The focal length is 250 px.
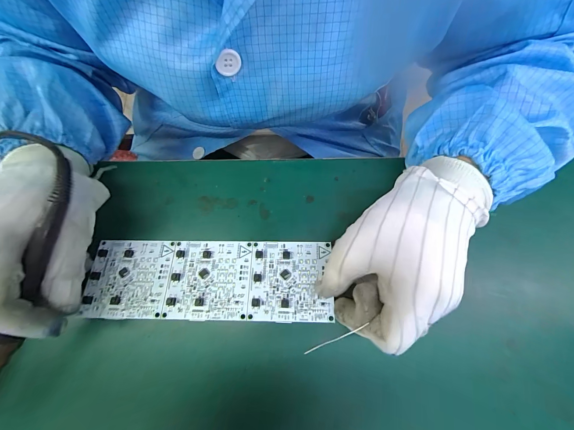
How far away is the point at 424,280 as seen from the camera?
143 millimetres

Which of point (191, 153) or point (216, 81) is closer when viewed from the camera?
point (216, 81)

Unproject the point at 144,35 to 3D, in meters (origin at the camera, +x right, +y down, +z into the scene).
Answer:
(-0.108, -0.137, 0.195)

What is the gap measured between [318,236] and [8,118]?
275 mm

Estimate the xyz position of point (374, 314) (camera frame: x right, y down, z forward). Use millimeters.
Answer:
(56, 64, 162)

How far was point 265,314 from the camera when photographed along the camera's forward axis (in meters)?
0.206

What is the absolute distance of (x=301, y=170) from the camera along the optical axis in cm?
24.7

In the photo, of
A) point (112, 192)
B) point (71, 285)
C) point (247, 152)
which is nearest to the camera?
point (71, 285)

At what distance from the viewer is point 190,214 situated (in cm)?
24.7

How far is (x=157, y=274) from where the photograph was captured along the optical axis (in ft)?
0.730

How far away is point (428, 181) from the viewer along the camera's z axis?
163 mm

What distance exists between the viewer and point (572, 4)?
17.7 centimetres

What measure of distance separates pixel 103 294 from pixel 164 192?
0.337 feet

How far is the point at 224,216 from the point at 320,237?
0.307 feet

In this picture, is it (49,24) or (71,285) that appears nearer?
(71,285)

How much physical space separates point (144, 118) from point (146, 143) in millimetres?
41

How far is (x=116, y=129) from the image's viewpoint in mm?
274

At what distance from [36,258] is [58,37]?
0.754ft

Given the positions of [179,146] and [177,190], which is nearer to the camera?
[177,190]

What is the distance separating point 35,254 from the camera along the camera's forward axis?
0.568 feet

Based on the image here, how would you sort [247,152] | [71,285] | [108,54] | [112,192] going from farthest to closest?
1. [247,152]
2. [112,192]
3. [108,54]
4. [71,285]

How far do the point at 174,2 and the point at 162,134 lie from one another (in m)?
0.253

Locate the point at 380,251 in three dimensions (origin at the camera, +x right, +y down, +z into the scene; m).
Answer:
(0.058, 0.023, 0.157)
